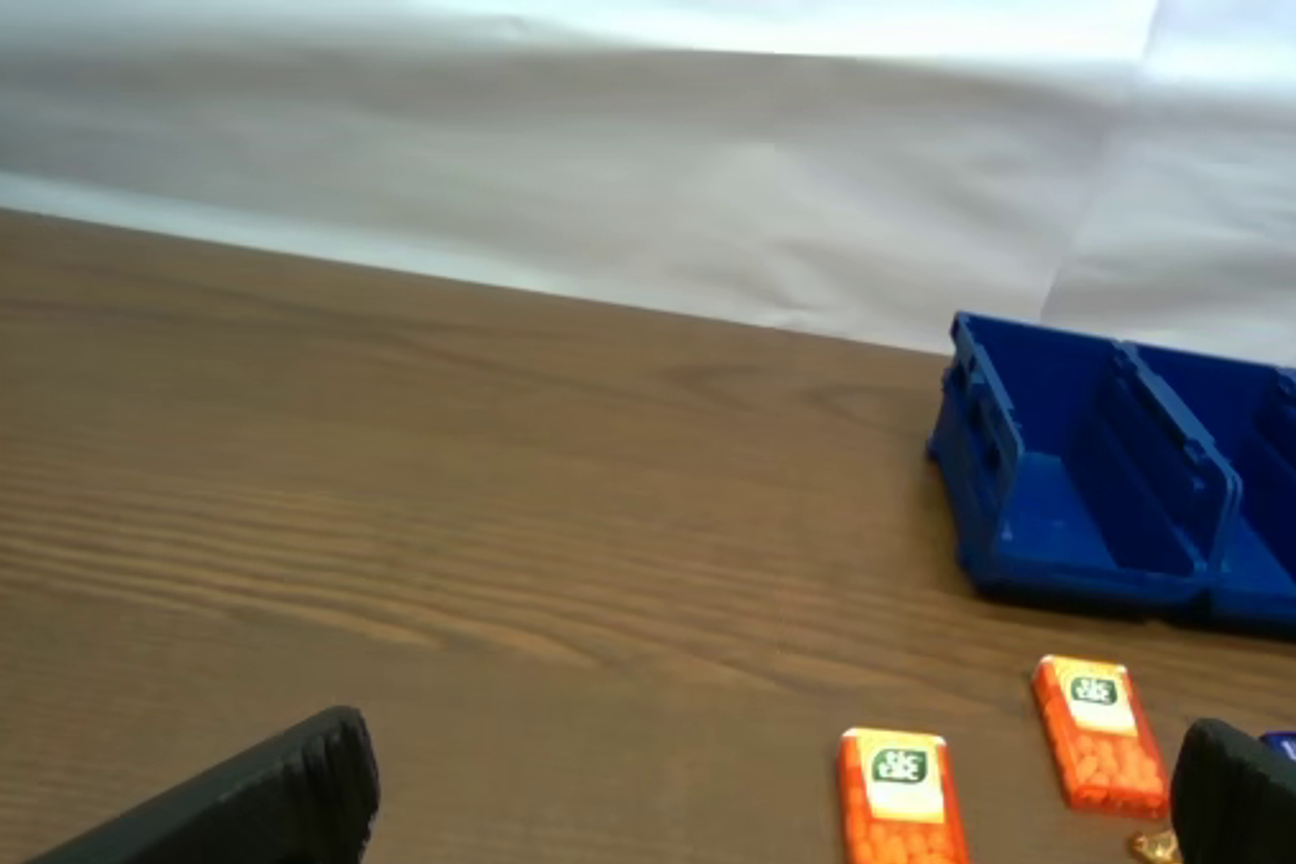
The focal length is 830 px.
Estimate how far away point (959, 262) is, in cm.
58.9
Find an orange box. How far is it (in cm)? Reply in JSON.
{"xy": [903, 819], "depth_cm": 26.8}
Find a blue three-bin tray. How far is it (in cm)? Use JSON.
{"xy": [1202, 486], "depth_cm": 37.0}
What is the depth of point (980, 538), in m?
0.387
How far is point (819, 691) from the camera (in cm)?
32.8
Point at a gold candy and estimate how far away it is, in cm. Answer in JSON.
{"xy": [1151, 844], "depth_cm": 28.6}
